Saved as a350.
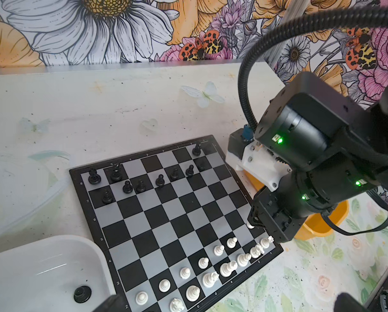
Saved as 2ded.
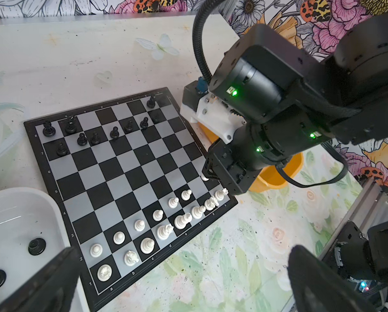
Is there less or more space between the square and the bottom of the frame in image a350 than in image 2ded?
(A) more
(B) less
B
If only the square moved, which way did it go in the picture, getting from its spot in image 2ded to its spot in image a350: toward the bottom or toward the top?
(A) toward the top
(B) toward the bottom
B
